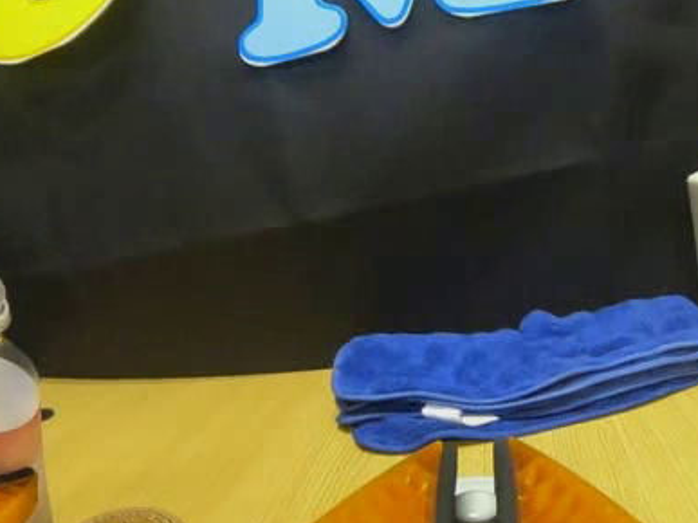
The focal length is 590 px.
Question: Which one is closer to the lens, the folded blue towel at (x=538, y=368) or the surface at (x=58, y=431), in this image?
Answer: The folded blue towel at (x=538, y=368).

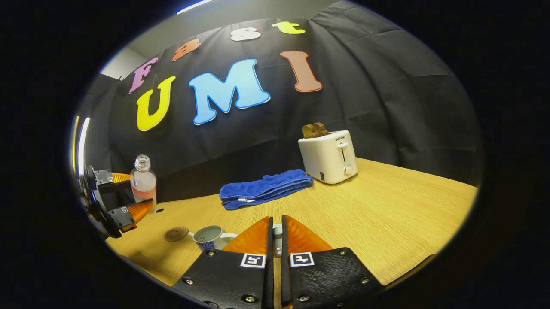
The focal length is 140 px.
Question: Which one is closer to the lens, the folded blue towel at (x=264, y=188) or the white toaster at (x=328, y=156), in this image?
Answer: The white toaster.

